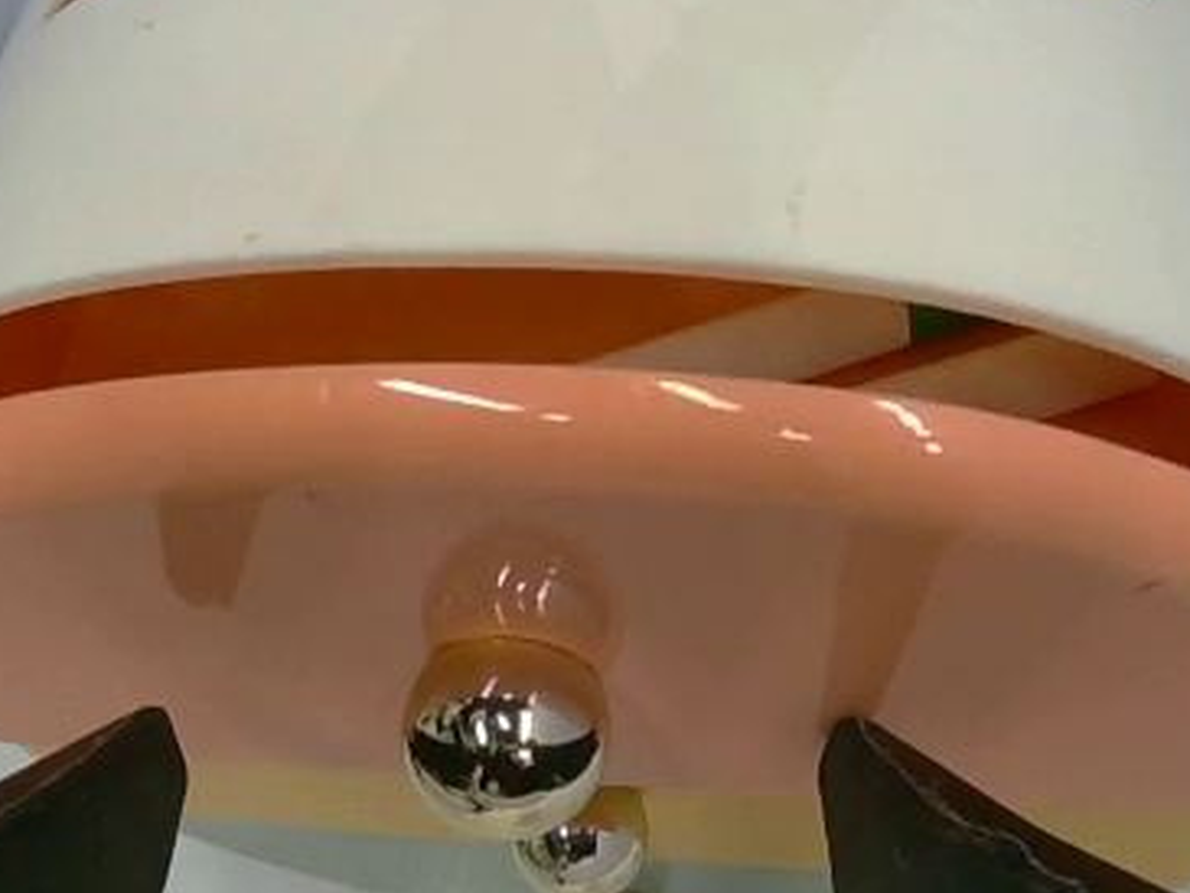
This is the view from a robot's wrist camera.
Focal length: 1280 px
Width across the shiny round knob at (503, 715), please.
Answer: 2.2 centimetres
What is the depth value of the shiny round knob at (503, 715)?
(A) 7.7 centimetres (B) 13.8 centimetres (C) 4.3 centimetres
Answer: (B)
